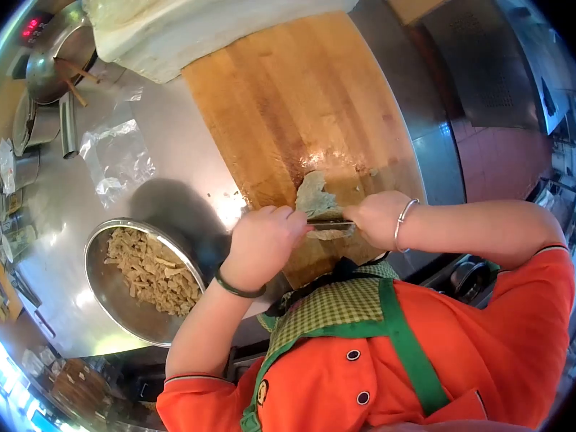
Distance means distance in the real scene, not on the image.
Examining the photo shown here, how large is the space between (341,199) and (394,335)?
260 millimetres

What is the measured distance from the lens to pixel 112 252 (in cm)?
33.0

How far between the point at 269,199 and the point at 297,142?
105mm

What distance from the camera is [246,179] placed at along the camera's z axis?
352 millimetres

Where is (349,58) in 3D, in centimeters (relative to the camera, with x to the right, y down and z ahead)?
(11.1, -27.9, 30.5)

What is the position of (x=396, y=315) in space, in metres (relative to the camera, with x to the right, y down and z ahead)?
(0.105, 0.095, 0.178)

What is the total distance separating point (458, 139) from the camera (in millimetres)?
1142

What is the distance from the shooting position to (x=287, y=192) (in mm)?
367

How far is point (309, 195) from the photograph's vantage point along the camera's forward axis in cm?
36.1

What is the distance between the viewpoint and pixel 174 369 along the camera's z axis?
21.4 cm

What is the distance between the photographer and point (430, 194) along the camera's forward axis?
123.2 centimetres

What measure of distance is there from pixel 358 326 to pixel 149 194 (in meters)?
0.465

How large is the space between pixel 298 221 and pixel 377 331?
0.503 feet

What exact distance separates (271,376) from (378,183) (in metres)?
0.346

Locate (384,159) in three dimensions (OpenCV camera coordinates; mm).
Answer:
(174, -102, 362)

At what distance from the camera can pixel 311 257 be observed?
0.409 m

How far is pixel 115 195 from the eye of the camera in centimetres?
35.2
